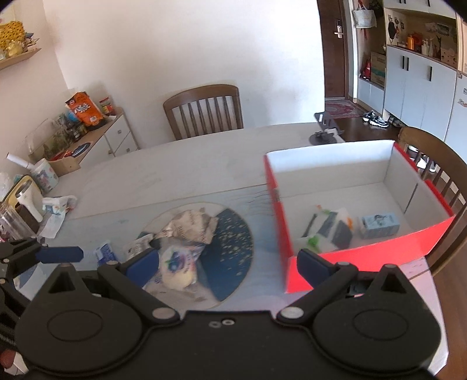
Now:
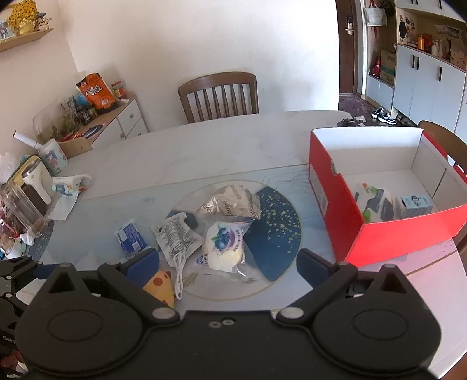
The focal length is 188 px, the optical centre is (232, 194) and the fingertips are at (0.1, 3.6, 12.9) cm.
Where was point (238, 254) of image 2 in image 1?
[188, 276]
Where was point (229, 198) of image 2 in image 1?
[184, 223]
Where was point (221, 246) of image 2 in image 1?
[173, 268]
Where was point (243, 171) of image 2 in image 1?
[208, 193]
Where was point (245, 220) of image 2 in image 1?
[197, 244]
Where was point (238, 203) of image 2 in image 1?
[192, 229]
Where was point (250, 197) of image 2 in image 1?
[207, 221]
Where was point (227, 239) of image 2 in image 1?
[179, 262]
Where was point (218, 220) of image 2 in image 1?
[172, 244]
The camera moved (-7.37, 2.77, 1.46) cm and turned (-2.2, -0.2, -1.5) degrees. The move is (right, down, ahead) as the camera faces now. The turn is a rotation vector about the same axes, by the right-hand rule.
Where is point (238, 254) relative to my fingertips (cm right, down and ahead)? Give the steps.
Same point in image 1: (188, 276)
Lens distortion: small
Corrected for the turn = (188, 276) rotated by (2.2, 0.2, 1.5) degrees = (187, 266)
Parallax in x = 187 - 238 = -51 px
Pixels from centre = 187 - 232 = -45 px
Depth = (focal length * move right - pixels from centre * move ahead) / parallax = (188 * (-7.37) - (-45) * 1.46) / (-51) = (-1385.56 - (-65.7)) / (-51) = -1319.86 / (-51) = 25.9 cm
Right of the camera: about 0.8 cm
Down from the camera: about 8.5 cm
From the fingertips = (right, down, depth) - fingertips = (0.8, 8.5, 25.9) - (0.1, 3.6, 12.9) = (0.7, 4.9, 13.0) cm
Between the fingers? no
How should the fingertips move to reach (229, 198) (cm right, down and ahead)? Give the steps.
Same point in image 1: (184, 223)
Lens distortion: small
Corrected for the turn = (184, 223) rotated by (2.2, 0.2, 1.5) degrees = (184, 214)
Parallax in x = 184 - 229 = -45 px
Pixels from centre = 184 - 232 = -48 px
Depth = (focal length * move right - pixels from centre * move ahead) / parallax = (188 * (-7.37) - (-48) * 1.46) / (-45) = (-1385.56 - (-70.08)) / (-45) = -1315.48 / (-45) = 29.2 cm
Right of the camera = (x - centre x) * depth / focal length = (229 - 232) * 29.2 / 188 = -0.5 cm
Down from the camera = (y - centre y) * depth / focal length = (198 - 194) * 29.2 / 188 = 0.6 cm
From the fingertips = (right, down, depth) - fingertips = (-0.5, 0.6, 29.2) - (0.1, 3.6, 12.9) = (-0.6, -3.0, 16.3) cm
Between the fingers? no
